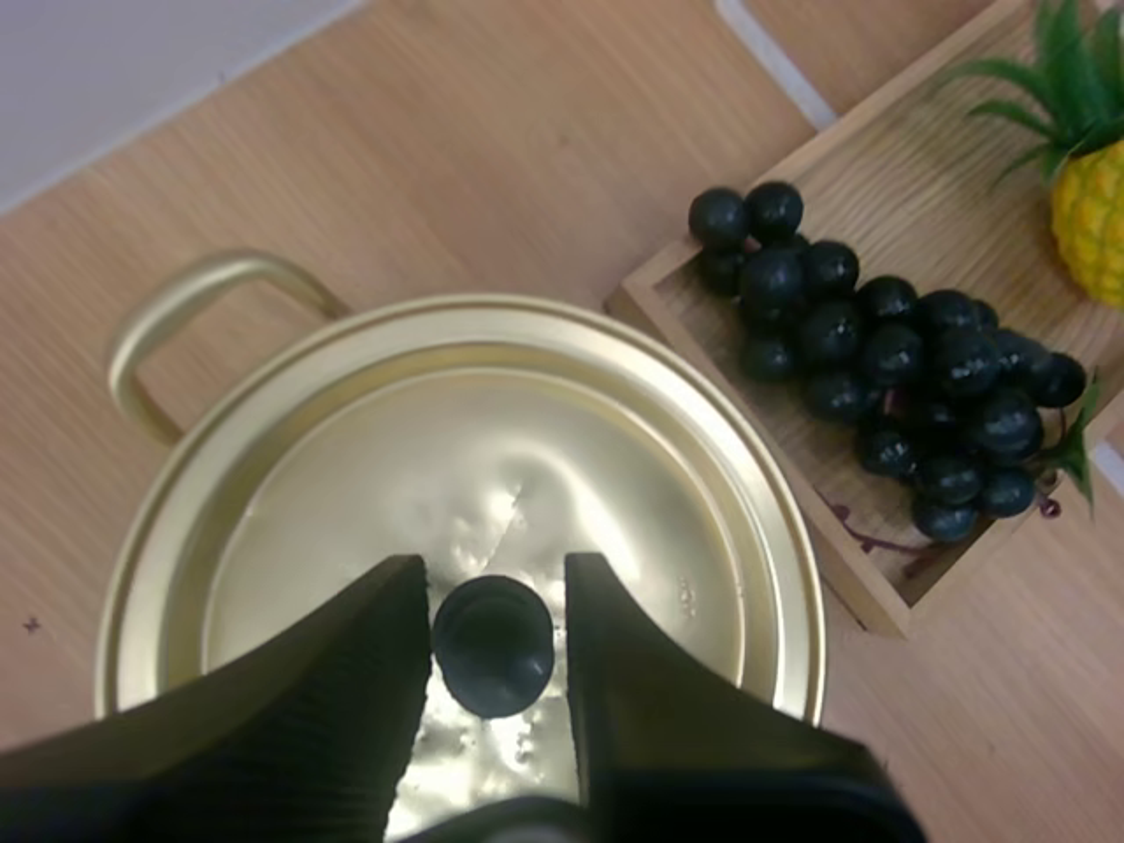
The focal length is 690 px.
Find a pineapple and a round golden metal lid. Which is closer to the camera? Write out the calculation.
Pineapple: at (1072, 79), depth ≈ 24.6 cm
Round golden metal lid: at (485, 434), depth ≈ 17.5 cm
Compare the depths: 17.5 < 24.6
Closer: round golden metal lid
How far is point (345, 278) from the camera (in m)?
0.244
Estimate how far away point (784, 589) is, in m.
0.180
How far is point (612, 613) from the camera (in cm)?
9.7
